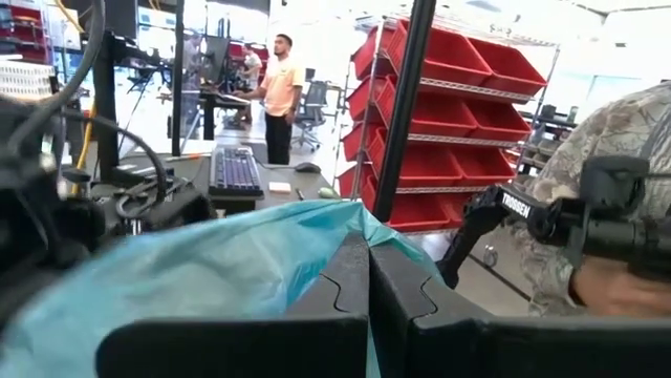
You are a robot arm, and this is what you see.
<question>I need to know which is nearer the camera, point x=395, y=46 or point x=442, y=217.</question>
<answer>point x=395, y=46</answer>
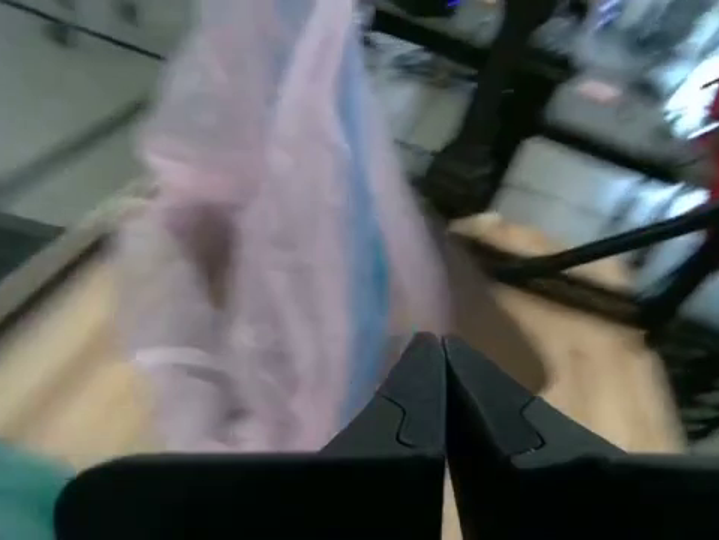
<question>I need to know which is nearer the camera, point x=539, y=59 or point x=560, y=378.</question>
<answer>point x=560, y=378</answer>
